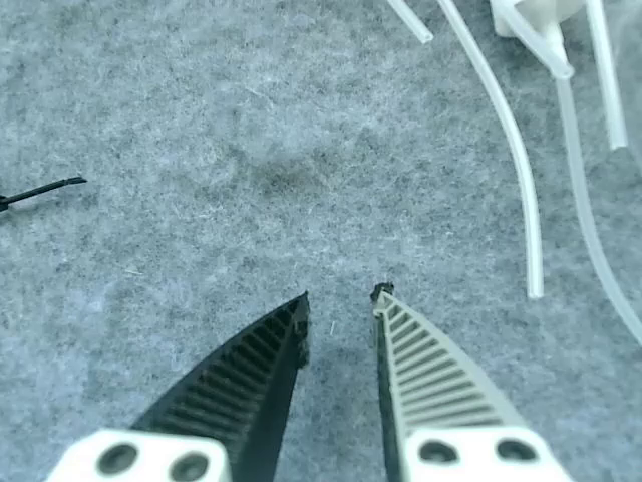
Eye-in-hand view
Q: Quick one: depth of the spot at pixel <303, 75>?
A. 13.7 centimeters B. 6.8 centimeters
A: A. 13.7 centimeters
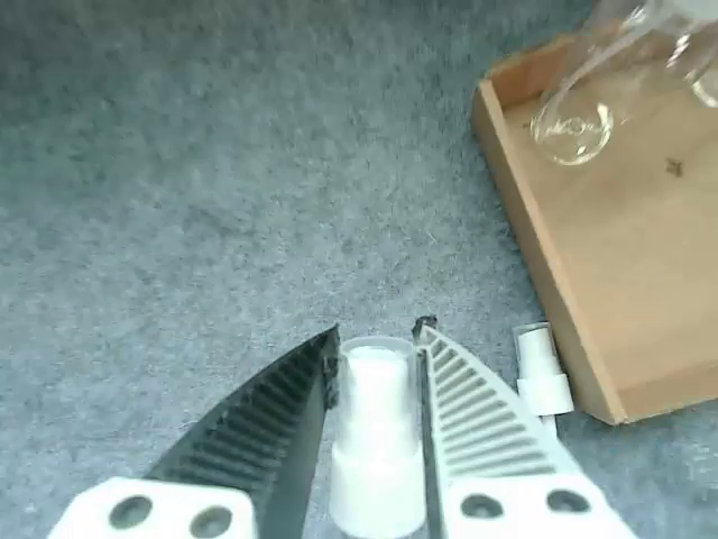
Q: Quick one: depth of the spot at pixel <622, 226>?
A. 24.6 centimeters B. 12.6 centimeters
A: A. 24.6 centimeters
